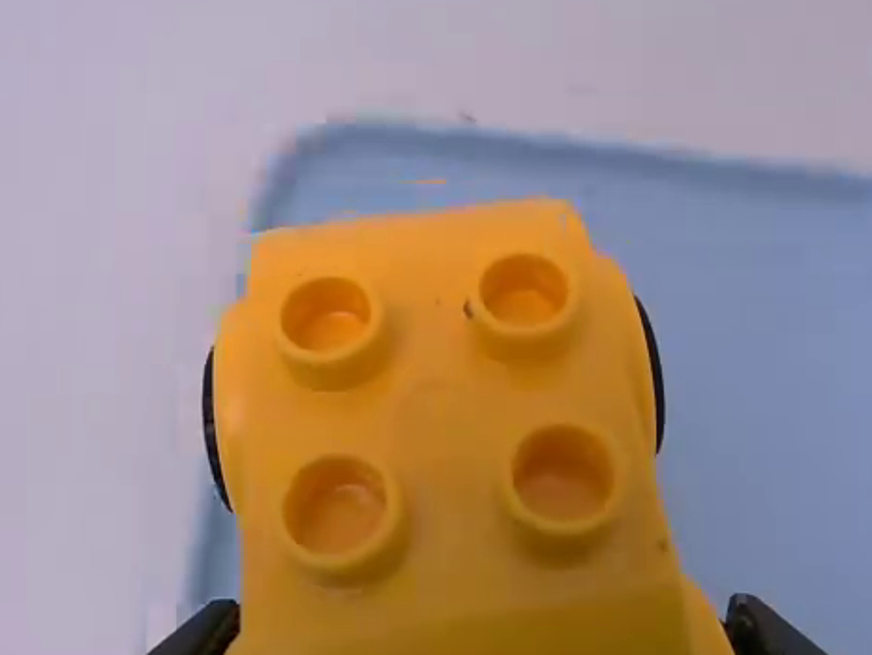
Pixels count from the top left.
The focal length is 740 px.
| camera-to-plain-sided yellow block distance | 6.9 cm |
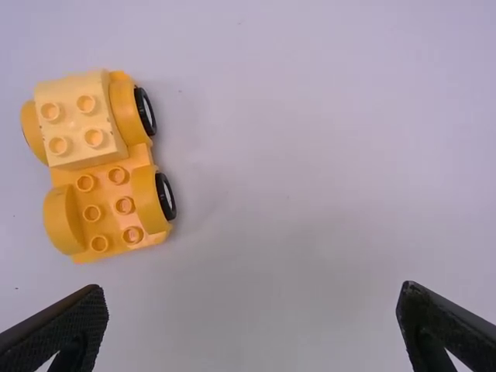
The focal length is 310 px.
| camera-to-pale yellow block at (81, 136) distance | 13.9 cm |
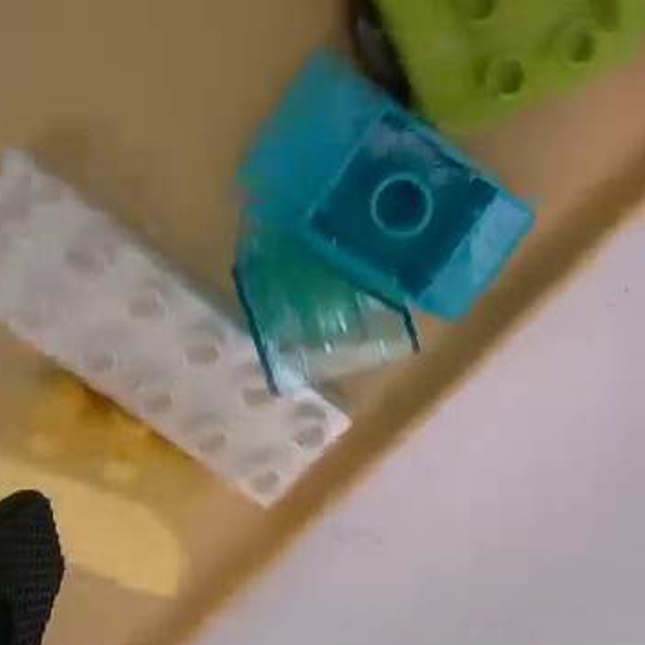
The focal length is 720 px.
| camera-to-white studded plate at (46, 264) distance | 15.4 cm |
